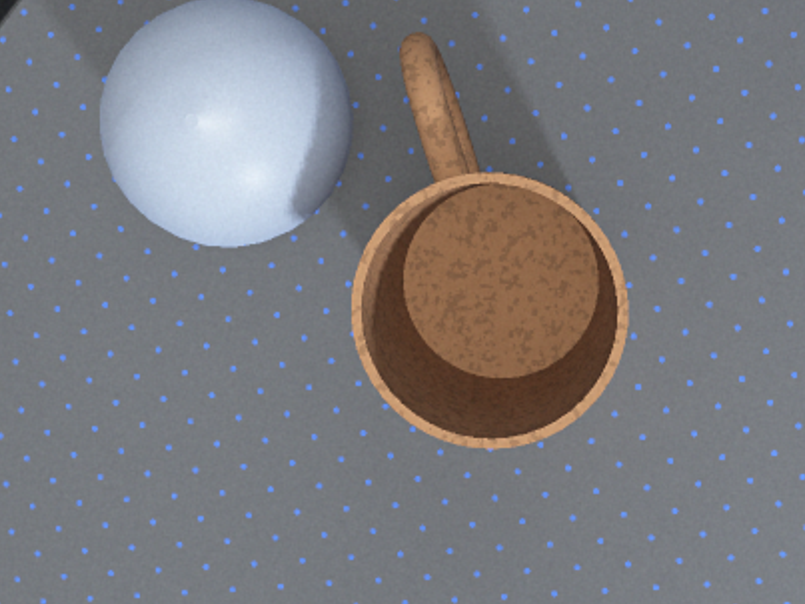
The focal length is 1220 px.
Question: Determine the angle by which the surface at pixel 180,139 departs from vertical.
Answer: 81°.

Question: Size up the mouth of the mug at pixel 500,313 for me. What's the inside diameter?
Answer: 0.07 meters.

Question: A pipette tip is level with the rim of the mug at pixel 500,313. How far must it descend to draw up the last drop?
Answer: 0.07 meters.

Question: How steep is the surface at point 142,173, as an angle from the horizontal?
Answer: 37°.

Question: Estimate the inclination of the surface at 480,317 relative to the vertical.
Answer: 90°.

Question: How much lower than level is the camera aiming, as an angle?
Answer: 80°.

